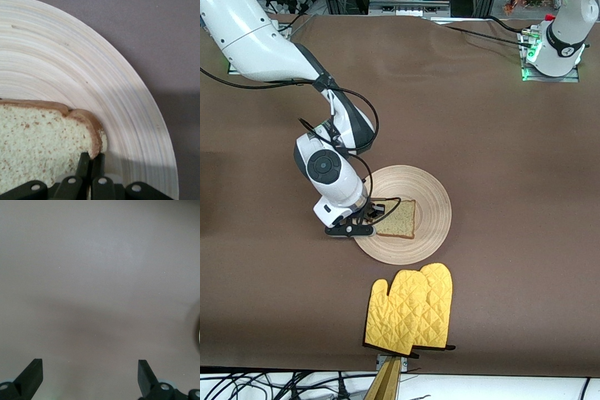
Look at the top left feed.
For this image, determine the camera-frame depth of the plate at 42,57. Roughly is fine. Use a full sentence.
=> Along the camera's viewing axis, the plate at 42,57 is 7 in out.
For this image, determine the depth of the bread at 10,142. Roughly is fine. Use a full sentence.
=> Along the camera's viewing axis, the bread at 10,142 is 7 in out.
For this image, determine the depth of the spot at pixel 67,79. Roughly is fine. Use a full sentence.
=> Along the camera's viewing axis, the spot at pixel 67,79 is 7 in out.
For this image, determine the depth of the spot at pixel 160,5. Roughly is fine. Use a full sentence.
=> Along the camera's viewing axis, the spot at pixel 160,5 is 7 in out.
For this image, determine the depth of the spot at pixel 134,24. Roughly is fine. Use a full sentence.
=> Along the camera's viewing axis, the spot at pixel 134,24 is 7 in out.
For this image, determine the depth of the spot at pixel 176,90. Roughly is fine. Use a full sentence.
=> Along the camera's viewing axis, the spot at pixel 176,90 is 7 in out.
